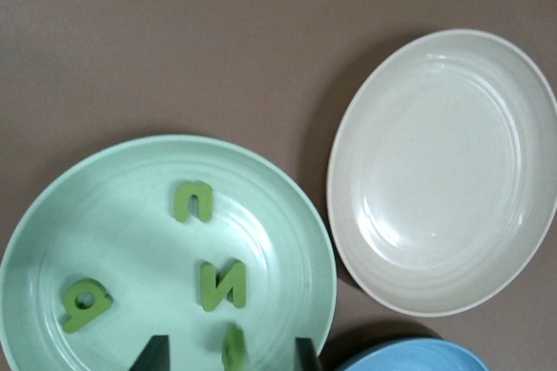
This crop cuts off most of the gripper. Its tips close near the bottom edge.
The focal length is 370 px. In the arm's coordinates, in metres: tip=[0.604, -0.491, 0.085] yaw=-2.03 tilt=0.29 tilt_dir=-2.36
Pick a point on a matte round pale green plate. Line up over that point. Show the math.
Matte round pale green plate: pixel (33, 252)
Where the gripper would land: (206, 302)
Offset right in the picture ≈ -0.094 m
Offset up in the picture ≈ 0.043 m
Picture right, in the arm's axes = (cos(yaw), sin(yaw)) = (cos(-2.03), sin(-2.03)) = (-0.443, -0.896)
Picture up, in the arm's axes = (-sin(yaw), cos(yaw)) = (0.896, -0.443)
Move = offset right × picture right + offset up × picture up = -0.094 × (-0.443, -0.896) + 0.043 × (0.896, -0.443) = (0.080, 0.065) m
Goal = tip + move = (0.604, -0.491) + (0.080, 0.065) = (0.684, -0.426) m
Length of the move = √(0.080² + 0.065²) = 0.103 m
Lined up before the move (within 0.02 m)? 0.103 ≥ 0.02, so no
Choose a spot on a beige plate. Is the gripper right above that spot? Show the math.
Beige plate: pixel (443, 169)
Where the gripper would land: (206, 302)
Offset right in the picture ≈ 0.185 m
Offset up in the picture ≈ 0.080 m
Picture right, in the arm's axes = (cos(yaw), sin(yaw)) = (cos(-2.03), sin(-2.03)) = (-0.443, -0.896)
Picture up, in the arm's axes = (-sin(yaw), cos(yaw)) = (0.896, -0.443)
Move = offset right × picture right + offset up × picture up = 0.185 × (-0.443, -0.896) + 0.080 × (0.896, -0.443) = (-0.010, -0.201) m
Goal = tip + move = (0.604, -0.491) + (-0.010, -0.201) = (0.594, -0.692) m
Length of the move = √((-0.010)² + (-0.201)²) = 0.201 m
Lined up (within 0.02 m)? 0.201 ≥ 0.02, so no
